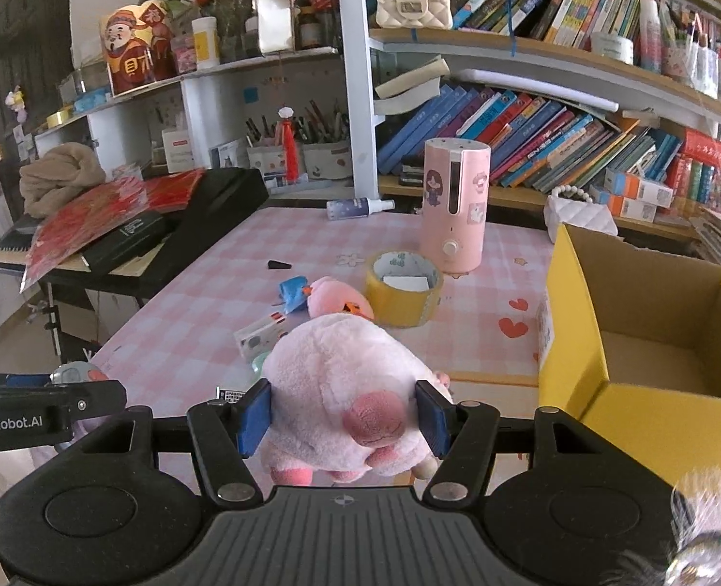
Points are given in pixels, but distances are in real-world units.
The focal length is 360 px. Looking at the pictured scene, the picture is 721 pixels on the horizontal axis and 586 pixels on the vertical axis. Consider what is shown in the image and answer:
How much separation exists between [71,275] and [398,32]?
28.35 inches

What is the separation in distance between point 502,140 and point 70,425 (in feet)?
2.306

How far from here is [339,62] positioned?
762 millimetres

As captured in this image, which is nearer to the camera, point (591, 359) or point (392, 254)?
point (591, 359)

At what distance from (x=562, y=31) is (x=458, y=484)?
2.364 feet

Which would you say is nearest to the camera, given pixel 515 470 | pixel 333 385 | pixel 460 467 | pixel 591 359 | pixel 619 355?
pixel 460 467

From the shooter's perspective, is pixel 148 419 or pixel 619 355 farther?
pixel 619 355

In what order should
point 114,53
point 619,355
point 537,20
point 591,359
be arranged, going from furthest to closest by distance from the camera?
point 114,53, point 537,20, point 619,355, point 591,359

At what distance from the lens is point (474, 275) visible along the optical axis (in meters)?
0.459

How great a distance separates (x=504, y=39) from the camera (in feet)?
1.446

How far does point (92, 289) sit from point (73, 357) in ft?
2.369

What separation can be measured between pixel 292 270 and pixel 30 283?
1.880 feet

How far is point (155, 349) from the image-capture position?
356mm

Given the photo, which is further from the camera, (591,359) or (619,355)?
(619,355)

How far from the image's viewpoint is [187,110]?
0.682 meters

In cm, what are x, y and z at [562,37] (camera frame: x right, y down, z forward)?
(36.8, -45.5, 44.8)

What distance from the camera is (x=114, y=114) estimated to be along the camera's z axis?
2.668ft

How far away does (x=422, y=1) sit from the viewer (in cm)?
42.5

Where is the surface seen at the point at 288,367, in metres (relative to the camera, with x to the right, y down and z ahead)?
(-0.025, 0.026, 0.123)

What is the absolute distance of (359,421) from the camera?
0.359 feet

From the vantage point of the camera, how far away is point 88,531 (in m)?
0.035

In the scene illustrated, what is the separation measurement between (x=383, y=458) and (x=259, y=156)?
0.841 meters

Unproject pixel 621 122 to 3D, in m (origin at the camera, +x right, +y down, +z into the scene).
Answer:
(0.512, -0.333, 0.509)
